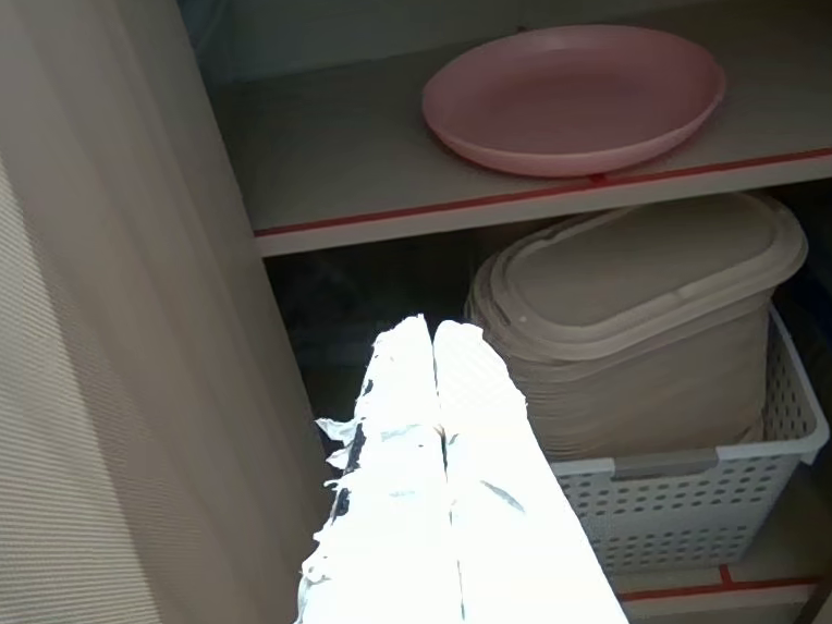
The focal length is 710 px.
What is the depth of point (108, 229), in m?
0.255
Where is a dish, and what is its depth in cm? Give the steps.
Position in the image: (575, 96)
Endpoints: (423, 115), (725, 87)
Apparent size = sqrt((725 - 423)**2 + (115 - 87)**2) = 303 px
True size ~ 19.3 cm
Depth = focal length * true size / apparent size = 710 * 19.3 / 303 = 45.2 cm
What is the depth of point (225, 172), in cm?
39.5
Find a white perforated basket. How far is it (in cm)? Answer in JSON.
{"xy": [687, 501], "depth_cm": 59.3}
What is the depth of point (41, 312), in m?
0.212
